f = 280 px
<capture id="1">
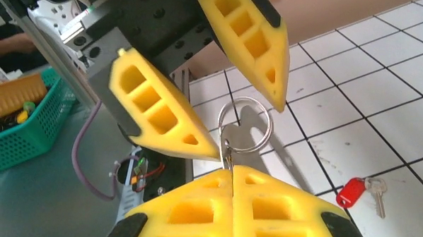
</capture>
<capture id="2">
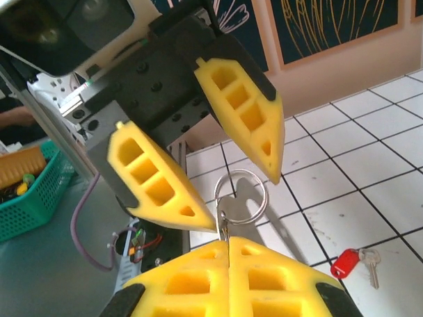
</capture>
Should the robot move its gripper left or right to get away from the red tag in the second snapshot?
Left

